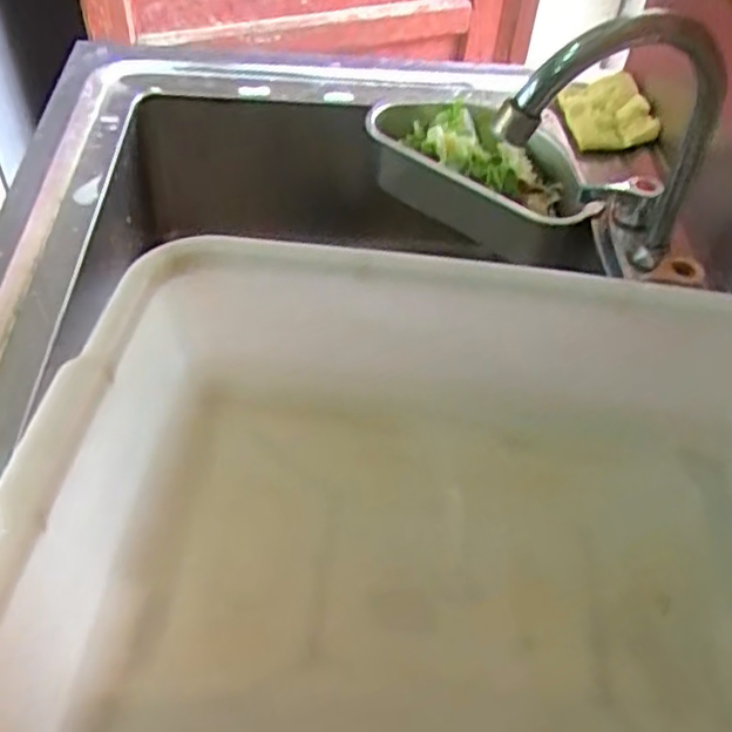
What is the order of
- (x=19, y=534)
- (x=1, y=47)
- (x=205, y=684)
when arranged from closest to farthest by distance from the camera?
(x=19, y=534), (x=205, y=684), (x=1, y=47)

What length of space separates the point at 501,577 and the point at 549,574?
26 millimetres

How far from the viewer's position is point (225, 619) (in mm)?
392

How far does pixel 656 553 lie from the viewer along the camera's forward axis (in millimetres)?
420

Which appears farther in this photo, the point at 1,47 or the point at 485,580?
the point at 1,47

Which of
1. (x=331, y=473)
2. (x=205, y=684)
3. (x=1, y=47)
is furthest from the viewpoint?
(x=1, y=47)

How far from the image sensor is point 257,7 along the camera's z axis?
1336 mm

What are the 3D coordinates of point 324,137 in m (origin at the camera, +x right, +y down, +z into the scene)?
(-0.041, -0.227, 0.750)

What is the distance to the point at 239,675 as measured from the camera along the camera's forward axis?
37.7 centimetres

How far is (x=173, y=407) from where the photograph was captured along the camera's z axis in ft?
1.449

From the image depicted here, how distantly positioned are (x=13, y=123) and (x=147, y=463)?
106.2 centimetres

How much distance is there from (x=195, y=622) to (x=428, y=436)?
166 mm

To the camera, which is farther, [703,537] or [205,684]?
[703,537]

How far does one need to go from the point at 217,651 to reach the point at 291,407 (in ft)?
0.483

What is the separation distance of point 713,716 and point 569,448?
0.498ft

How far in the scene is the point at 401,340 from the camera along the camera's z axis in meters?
0.460

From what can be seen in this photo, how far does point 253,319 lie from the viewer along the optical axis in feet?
1.491

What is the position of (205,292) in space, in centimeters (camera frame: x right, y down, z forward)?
(-9.3, -4.2, 43.8)

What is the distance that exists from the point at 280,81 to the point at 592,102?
0.986 ft

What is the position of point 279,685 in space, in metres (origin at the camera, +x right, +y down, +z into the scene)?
(-0.042, 0.157, 0.376)

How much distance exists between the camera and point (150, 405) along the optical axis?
16.88 inches

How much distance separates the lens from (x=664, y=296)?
428 mm

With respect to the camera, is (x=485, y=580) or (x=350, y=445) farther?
(x=350, y=445)
